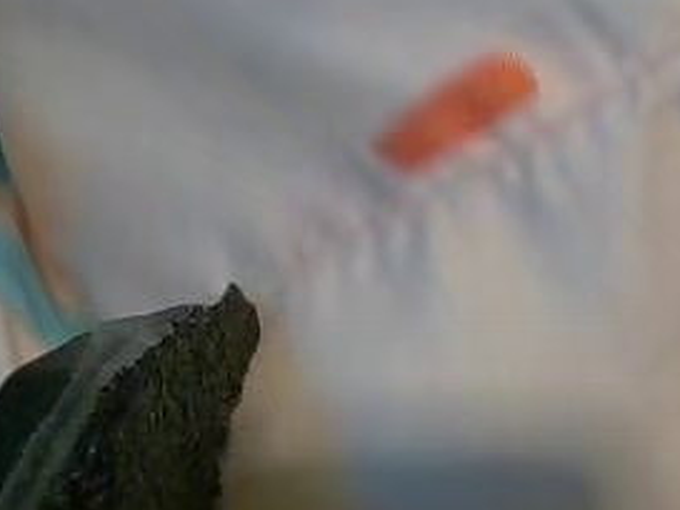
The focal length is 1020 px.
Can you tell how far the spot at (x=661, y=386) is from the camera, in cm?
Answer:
9.9
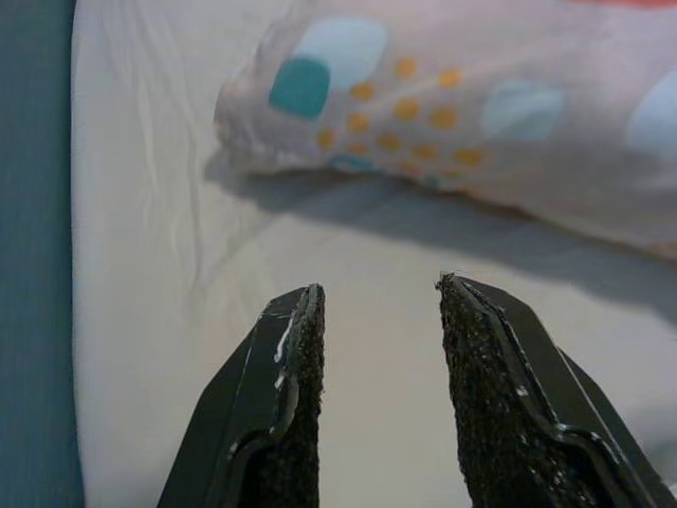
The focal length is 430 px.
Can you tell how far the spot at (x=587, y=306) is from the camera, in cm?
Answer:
27.9
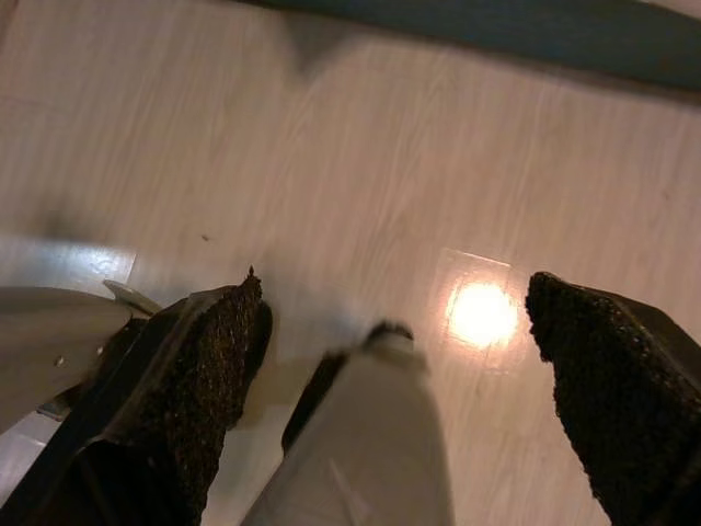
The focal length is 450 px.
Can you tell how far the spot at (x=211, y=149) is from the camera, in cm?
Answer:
68.2
